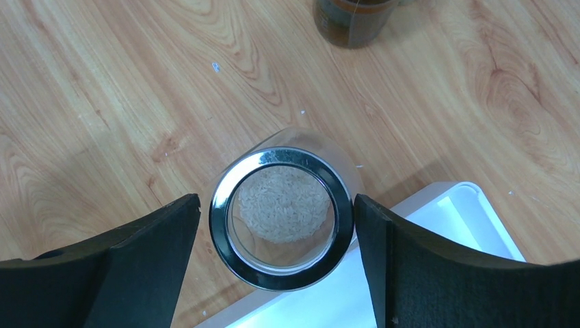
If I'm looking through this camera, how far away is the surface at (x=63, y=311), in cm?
Close to 6.1 cm.

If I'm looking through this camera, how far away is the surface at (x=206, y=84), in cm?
Close to 24.8 cm.

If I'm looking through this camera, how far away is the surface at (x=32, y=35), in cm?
Close to 25.3 cm.

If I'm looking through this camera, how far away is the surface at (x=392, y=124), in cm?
Close to 24.2 cm.

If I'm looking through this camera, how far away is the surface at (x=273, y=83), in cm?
Close to 24.6 cm.

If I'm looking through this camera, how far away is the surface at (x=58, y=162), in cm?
Close to 24.7 cm.

